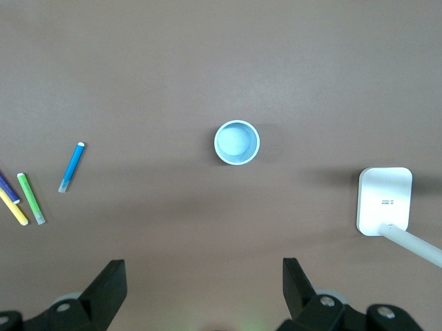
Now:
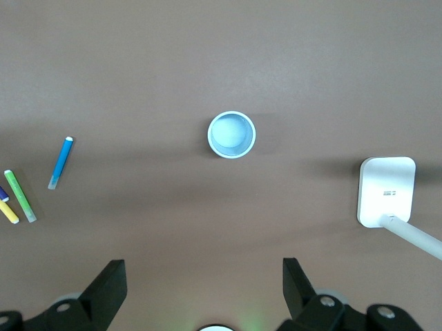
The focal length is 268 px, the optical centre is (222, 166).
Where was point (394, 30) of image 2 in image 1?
[390, 49]
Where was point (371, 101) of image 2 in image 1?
[369, 113]
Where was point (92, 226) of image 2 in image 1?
[98, 229]
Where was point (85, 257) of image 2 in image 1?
[91, 260]
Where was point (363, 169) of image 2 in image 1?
[362, 179]
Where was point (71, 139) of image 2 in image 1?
[83, 145]
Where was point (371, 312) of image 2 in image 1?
on the gripper
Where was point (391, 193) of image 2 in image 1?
[389, 202]
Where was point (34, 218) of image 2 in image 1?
[43, 221]
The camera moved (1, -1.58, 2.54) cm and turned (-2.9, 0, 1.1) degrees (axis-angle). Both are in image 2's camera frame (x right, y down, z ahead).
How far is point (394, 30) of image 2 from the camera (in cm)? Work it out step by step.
Same point in image 1: (390, 49)
Lens distortion: small
Corrected for the turn = (390, 49) rotated by (2.9, 0, -1.1) degrees = (392, 29)
Parallax in x = 392 - 394 = -2 px, too small to triangulate
Depth by eye: about 55.3 cm
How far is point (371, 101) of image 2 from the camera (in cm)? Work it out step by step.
Same point in image 1: (369, 113)
Lens distortion: small
Corrected for the turn = (369, 113) rotated by (2.9, 0, -1.1) degrees = (370, 96)
Parallax in y = 96 - 101 = -5 px, too small to triangulate
Depth by eye: about 58.3 cm
